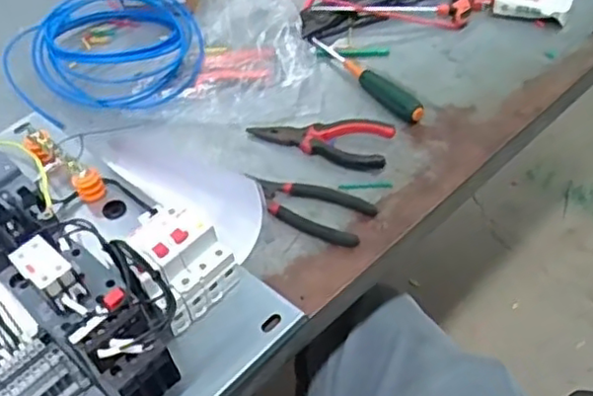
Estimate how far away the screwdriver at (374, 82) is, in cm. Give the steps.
Edges: (315, 38), (419, 121)
Actual size across the view ≈ 14.5 cm
Apparent size = √((419 - 315)² + (121 - 38)²) = 133 px
Focal length ≈ 660 px
Distance from the camera = focal length · actual size / apparent size = 660 · 14.5 / 133 = 72.0 cm
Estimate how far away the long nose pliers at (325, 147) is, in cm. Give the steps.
Edges: (246, 131), (396, 131)
Actual size across the view ≈ 15.0 cm
Apparent size = 396 - 246 = 150 px
Distance from the camera = focal length · actual size / apparent size = 660 · 15.0 / 150 = 66.0 cm
